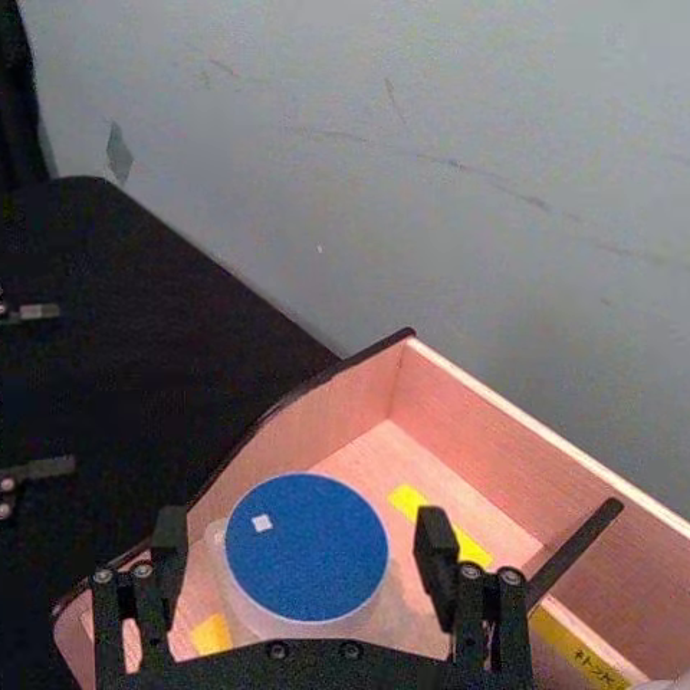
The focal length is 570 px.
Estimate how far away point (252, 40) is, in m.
0.401
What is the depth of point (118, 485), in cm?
36.3
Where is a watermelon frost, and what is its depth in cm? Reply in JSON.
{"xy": [304, 546], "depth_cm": 17.6}
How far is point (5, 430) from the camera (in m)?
0.394
